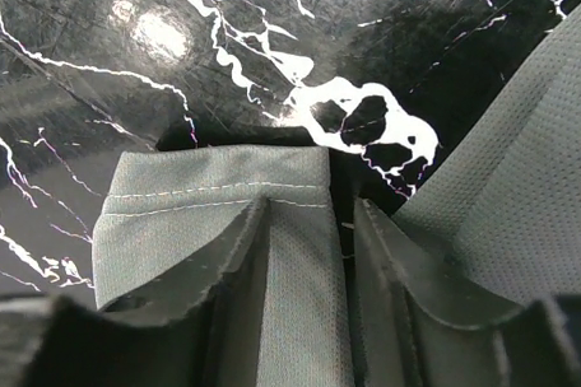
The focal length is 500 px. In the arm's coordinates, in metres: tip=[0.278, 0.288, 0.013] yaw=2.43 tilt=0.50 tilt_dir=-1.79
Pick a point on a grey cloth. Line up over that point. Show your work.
Grey cloth: pixel (171, 201)
Going straight down, the gripper lands at: (309, 209)
Error right in the picture ≈ -0.045 m
Error up in the picture ≈ -0.003 m
Picture right, in the arm's axes = (cos(yaw), sin(yaw)) = (cos(2.43), sin(2.43)) = (-0.757, 0.653)
Picture up, in the arm's axes = (-sin(yaw), cos(yaw)) = (-0.653, -0.757)
Move = error right × picture right + error up × picture up = -0.045 × (-0.757, 0.653) + (-0.003) × (-0.653, -0.757) = (0.036, -0.027) m
Target = tip + move = (0.278, 0.288) + (0.036, -0.027) = (0.314, 0.261) m
Distance to move = √(0.036² + (-0.027)²) = 0.045 m
Lined up before moving (within 0.02 m)? 0.045 ≥ 0.02, so no
